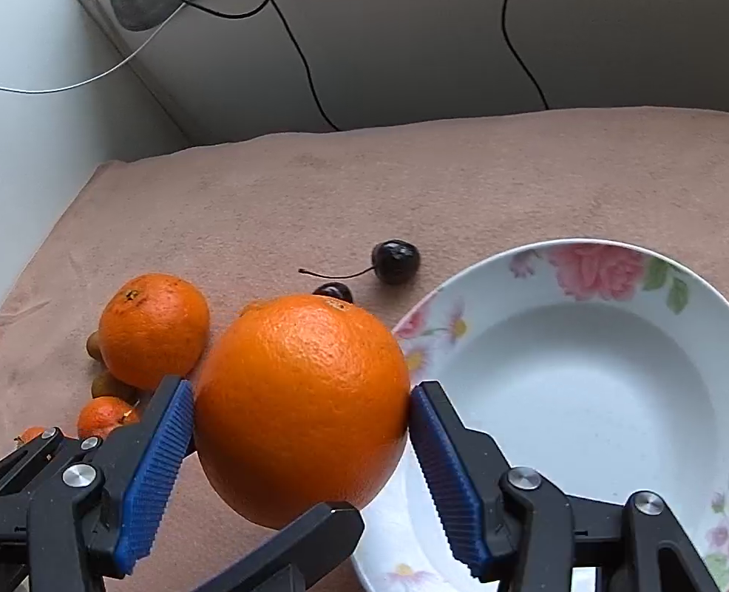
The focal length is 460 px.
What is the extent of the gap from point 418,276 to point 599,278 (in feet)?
0.33

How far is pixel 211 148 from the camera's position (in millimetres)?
414

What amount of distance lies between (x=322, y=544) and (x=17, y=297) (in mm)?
496

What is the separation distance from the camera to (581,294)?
0.625 feet

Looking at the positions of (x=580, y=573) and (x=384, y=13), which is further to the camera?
(x=384, y=13)

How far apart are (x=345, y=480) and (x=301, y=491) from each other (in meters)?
0.01

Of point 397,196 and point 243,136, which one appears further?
point 243,136

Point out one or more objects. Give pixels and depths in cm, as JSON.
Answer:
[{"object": "pink cloth", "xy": [514, 174], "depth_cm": 26.6}, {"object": "large round orange", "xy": [302, 409], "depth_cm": 10.3}]

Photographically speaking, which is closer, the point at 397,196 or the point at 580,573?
the point at 580,573

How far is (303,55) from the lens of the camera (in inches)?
17.37

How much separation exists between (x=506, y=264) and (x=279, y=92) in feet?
1.34

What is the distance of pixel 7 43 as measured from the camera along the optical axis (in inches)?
13.76

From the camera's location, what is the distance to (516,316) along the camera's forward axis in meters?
0.20

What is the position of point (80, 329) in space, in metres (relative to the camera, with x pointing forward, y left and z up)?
(0.334, 0.240, -0.031)

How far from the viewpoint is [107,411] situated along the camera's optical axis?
0.23 meters

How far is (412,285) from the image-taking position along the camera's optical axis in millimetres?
250

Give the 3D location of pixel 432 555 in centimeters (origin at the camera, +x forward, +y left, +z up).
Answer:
(15.5, -3.0, -10.0)

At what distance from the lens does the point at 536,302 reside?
198 mm
